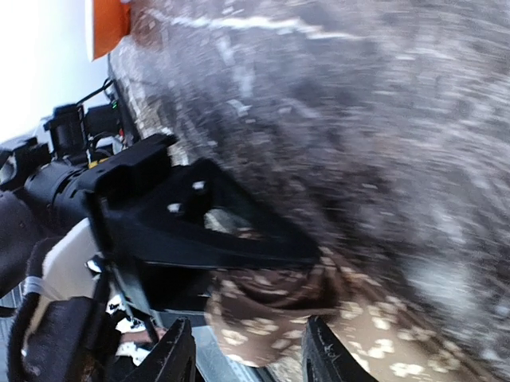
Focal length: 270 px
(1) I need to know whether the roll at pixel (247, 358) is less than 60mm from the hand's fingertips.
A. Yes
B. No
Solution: A
